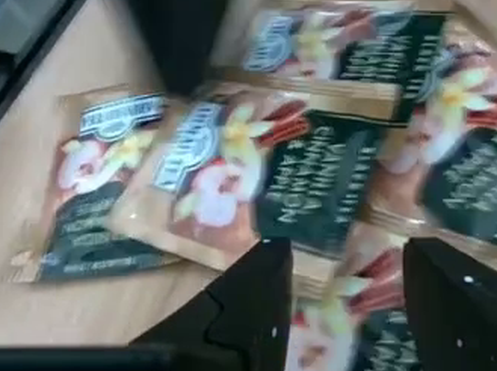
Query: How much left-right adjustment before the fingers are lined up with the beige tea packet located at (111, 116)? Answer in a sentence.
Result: Lining my fingers up with the beige tea packet located at (111, 116) takes a sideways move of 82 mm left.
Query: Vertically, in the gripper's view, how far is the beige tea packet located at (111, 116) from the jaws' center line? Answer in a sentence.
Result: Relative to where the jaws point in the wrist view, the beige tea packet located at (111, 116) is 7 mm up.
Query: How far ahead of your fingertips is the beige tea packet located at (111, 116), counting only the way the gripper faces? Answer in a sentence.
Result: The approach-axis offset between the TCP and the beige tea packet located at (111, 116) is 83 mm.
